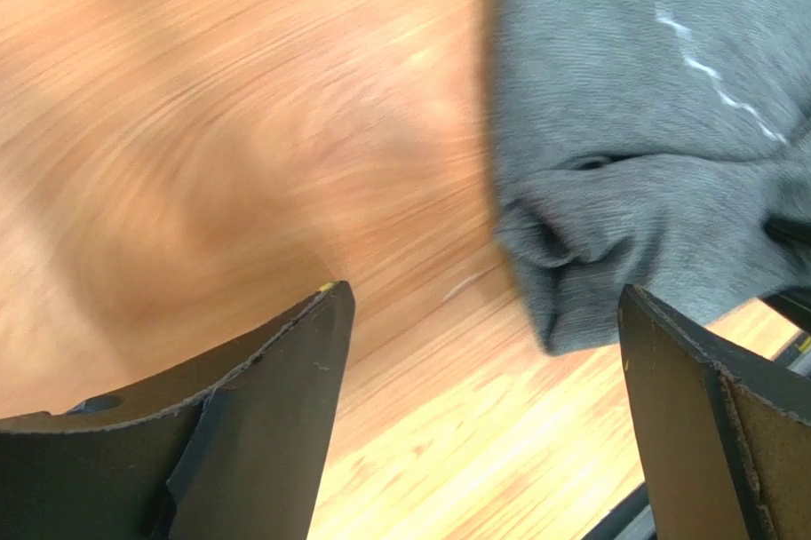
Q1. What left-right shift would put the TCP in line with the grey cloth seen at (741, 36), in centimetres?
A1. Right by 9.0 cm.

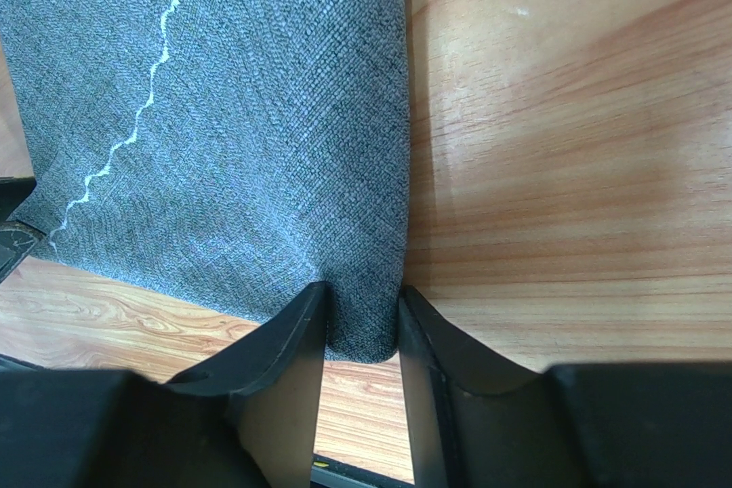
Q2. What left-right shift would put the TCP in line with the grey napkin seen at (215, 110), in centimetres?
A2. Left by 5.1 cm.

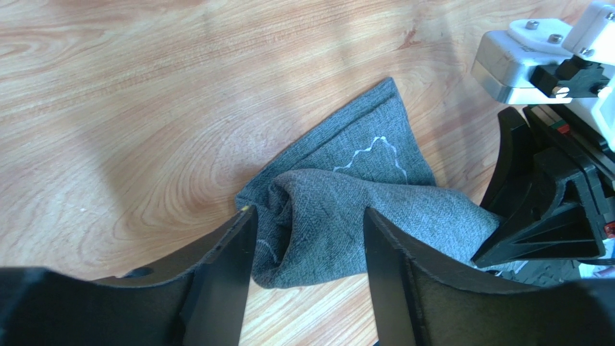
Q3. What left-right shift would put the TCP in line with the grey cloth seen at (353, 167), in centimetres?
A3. Right by 2.9 cm.

